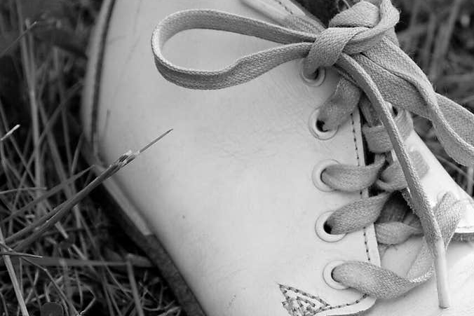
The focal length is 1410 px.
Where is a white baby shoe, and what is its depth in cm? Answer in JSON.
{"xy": [317, 195], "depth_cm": 27.6}
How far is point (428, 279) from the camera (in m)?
0.270
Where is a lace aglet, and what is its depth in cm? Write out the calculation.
Position in the image: (442, 275)
Opposite edges: (439, 239), (444, 307)
Span in the image = √((444 − 439)² + (307 − 239)²) = 68 px
Physical span ≈ 1.3 cm
Distance = focal length × physical span ÷ span in the image = 1410 × 1.3 ÷ 68 = 27.0 cm
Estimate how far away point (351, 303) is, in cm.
26.8
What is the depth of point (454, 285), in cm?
27.1
